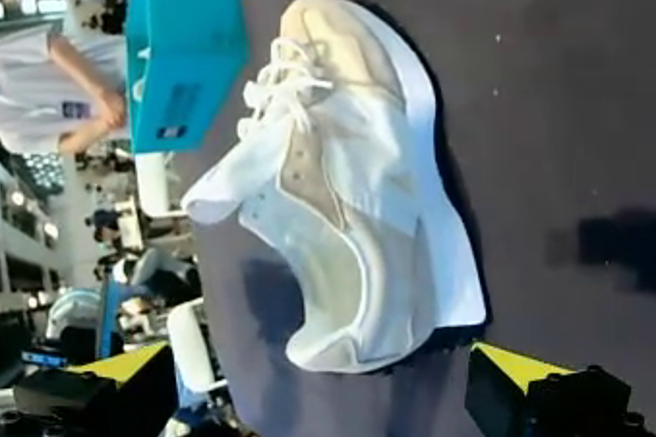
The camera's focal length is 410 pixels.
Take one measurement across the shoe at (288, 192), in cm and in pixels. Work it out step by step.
True size ≈ 13.7 cm
Edges: (185, 209), (410, 173)
Size in the image = √((410 - 185)² + (209 - 173)²) = 228 px
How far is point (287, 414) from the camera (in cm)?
60.6
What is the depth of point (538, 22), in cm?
18.5
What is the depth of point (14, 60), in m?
0.977
